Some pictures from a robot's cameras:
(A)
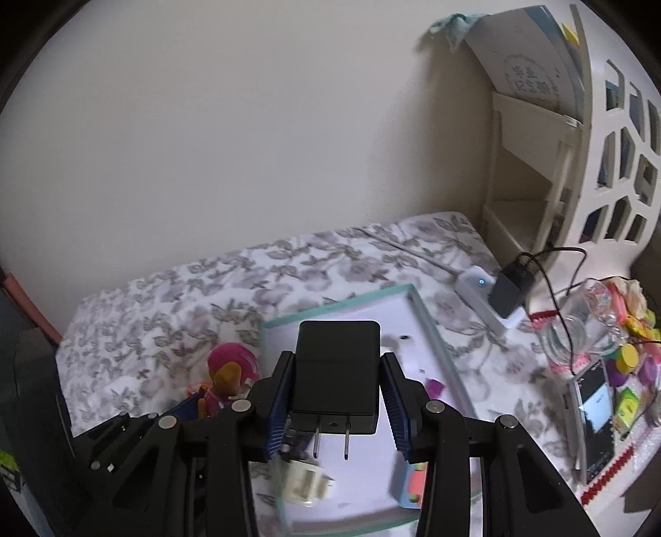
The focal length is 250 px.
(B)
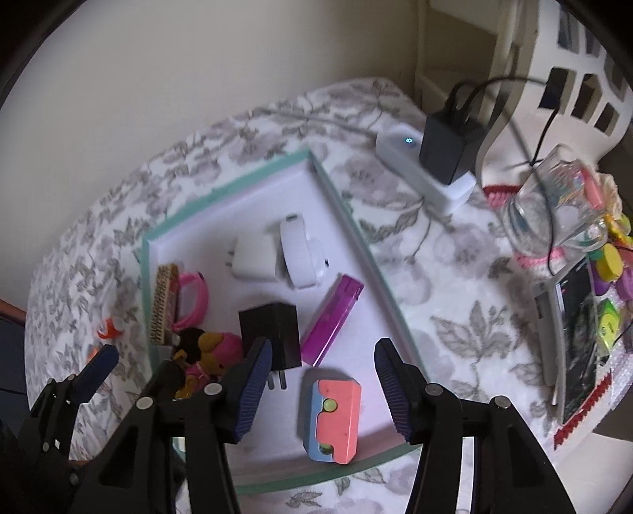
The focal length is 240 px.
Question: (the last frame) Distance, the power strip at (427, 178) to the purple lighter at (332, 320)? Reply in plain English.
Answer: A string stretched from the power strip at (427, 178) to the purple lighter at (332, 320) would measure 16.2 cm.

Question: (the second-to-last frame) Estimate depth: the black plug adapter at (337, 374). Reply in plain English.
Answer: The black plug adapter at (337, 374) lies at roughly 10.5 cm from the camera.

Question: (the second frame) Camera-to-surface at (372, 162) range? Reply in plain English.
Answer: The range from the camera to the surface at (372, 162) is 25.3 cm.

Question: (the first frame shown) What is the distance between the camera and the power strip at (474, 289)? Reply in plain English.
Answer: Looking through the camera, the power strip at (474, 289) is about 32.9 cm away.

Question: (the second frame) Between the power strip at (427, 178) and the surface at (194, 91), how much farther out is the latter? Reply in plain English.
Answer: The distance from the camera to the surface at (194, 91) minus the distance to the power strip at (427, 178) comes out to 7.2 cm.

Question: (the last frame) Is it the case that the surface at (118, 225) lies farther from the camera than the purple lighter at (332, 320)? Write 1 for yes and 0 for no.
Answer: 1

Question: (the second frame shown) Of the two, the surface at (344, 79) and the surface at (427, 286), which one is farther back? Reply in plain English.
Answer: Between the surface at (344, 79) and the surface at (427, 286), the more distant from the lens is the surface at (344, 79).

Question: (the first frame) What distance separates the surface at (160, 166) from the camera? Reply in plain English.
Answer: The distance between the lens and the surface at (160, 166) is 38.3 cm.

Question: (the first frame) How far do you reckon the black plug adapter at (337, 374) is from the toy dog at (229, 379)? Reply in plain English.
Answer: Taking depth into account, the black plug adapter at (337, 374) and the toy dog at (229, 379) are 8.5 cm apart.

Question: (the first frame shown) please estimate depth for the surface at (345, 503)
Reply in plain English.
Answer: Along the camera's viewing axis, the surface at (345, 503) is 20.5 cm out.

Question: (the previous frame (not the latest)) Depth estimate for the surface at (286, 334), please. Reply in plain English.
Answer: The depth of the surface at (286, 334) is 36.8 cm.

